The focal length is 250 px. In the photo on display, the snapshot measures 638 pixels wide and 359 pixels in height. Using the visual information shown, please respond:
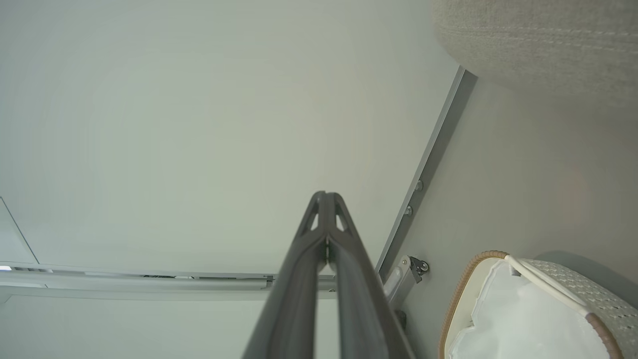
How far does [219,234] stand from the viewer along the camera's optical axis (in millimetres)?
764

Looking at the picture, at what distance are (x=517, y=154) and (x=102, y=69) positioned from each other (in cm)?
89.4

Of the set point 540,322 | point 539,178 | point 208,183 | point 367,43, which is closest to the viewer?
point 540,322

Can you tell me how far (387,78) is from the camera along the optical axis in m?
0.585

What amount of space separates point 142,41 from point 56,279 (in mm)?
753

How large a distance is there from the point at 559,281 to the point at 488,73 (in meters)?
0.281

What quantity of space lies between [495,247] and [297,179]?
20.06 inches

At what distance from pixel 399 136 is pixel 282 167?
0.334 metres

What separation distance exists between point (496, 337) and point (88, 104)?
0.960m

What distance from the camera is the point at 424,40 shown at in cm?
55.0

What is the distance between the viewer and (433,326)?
2.331 ft

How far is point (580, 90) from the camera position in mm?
165

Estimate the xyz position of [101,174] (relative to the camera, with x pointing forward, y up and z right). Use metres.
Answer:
(0.612, 0.010, -0.562)

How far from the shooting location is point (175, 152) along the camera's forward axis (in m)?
0.611

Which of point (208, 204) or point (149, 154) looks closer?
point (149, 154)

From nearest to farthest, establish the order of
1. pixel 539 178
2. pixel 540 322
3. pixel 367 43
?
pixel 540 322 < pixel 539 178 < pixel 367 43

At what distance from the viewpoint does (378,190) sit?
755 mm

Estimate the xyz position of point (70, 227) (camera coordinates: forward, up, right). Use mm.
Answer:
(675, -140, -719)

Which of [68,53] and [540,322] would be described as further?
[68,53]

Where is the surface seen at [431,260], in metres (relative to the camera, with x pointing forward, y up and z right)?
(0.747, -0.252, 0.346)

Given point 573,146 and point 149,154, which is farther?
point 149,154

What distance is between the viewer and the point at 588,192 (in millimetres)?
375

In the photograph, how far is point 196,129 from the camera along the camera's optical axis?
23.28 inches
